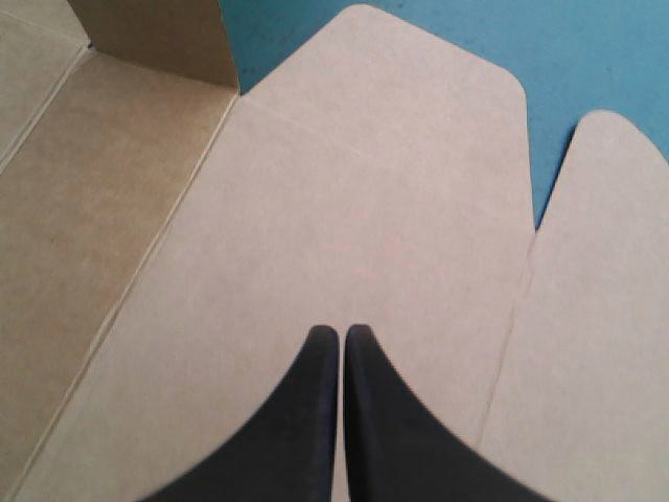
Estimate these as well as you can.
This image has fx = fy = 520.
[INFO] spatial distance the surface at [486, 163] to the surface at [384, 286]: 10cm.
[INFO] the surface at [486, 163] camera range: 31cm.
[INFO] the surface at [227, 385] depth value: 25cm.
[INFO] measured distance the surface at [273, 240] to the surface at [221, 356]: 6cm.
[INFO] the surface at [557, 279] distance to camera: 29cm.
